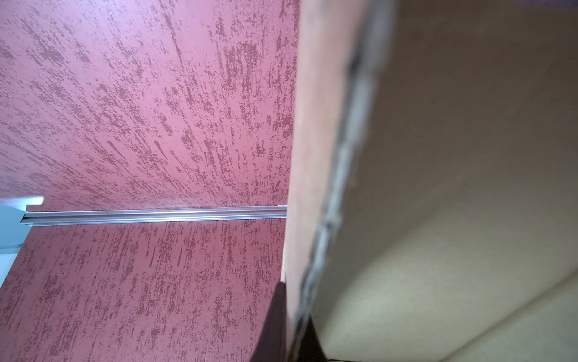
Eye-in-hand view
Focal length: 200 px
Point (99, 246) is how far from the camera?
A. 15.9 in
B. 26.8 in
B

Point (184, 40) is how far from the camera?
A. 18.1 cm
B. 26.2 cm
B

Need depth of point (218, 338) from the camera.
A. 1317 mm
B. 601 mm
B

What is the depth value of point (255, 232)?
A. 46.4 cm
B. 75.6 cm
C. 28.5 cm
B

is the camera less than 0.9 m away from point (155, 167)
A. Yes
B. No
A

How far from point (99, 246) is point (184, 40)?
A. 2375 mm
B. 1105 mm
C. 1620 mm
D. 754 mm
D

